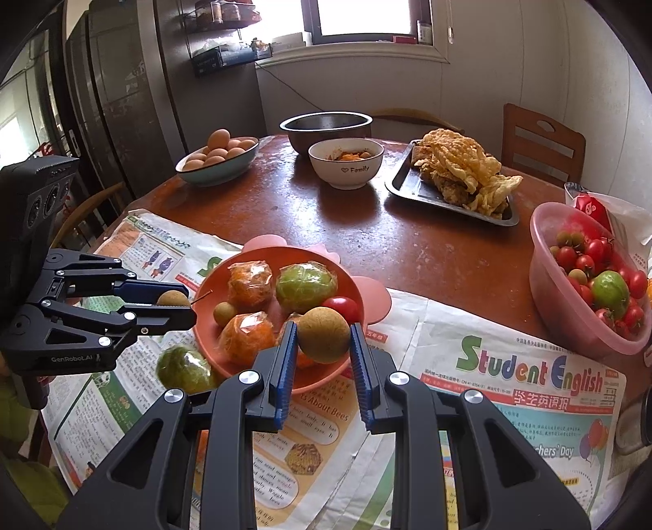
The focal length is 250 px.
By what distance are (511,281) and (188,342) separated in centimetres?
33.8

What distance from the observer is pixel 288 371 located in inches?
3.50

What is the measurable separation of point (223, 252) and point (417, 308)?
220mm

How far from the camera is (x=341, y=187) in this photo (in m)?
0.361

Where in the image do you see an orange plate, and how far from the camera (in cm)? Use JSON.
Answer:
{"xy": [208, 334], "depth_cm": 19.0}

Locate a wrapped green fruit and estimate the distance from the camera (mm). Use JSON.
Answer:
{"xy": [183, 368], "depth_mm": 148}

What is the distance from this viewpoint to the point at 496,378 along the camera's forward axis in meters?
0.150

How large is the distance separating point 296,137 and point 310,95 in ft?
2.674

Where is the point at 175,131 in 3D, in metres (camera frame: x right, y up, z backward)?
(-0.519, 0.483, -0.670)

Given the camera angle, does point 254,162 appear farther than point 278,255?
Yes

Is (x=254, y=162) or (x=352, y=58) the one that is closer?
(x=254, y=162)

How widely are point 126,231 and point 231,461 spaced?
1.586 ft

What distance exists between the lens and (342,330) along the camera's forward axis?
11.1 cm

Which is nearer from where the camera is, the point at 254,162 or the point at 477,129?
the point at 254,162

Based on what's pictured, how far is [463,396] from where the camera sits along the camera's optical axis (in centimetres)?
6.5

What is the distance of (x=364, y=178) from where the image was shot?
33.6cm

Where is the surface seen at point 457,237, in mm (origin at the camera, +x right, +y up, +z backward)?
(165, 39, -274)

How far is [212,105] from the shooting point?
77.0cm

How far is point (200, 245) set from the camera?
295 millimetres
